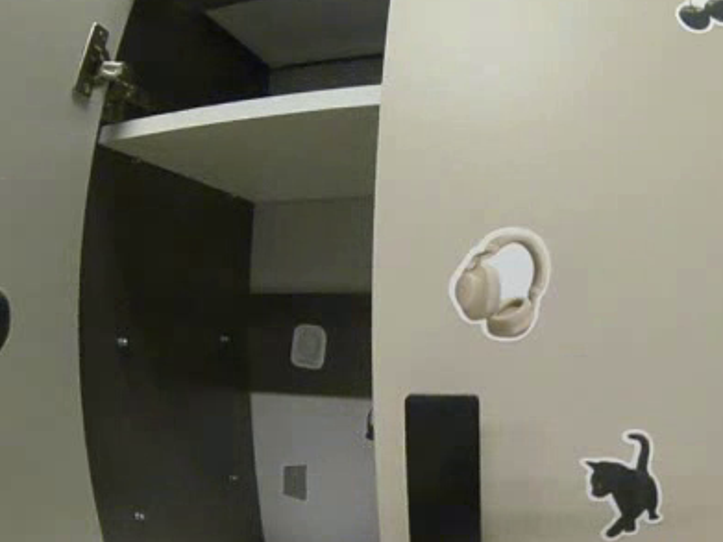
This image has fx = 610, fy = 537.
The distance from the camera to pixel <577, 143> comes out to 25.1 cm.
Comparing pixel <625, 393> and pixel <387, 226>, the more distant object is pixel <387, 226>.
Pixel <74, 32> appears at a camera distance of 34.7 cm.
Pixel <429, 317> appears at a camera distance of 25.8 cm.
The distance from the camera to pixel <296, 67> exceeds that to pixel <544, 61> by 39.2 cm.
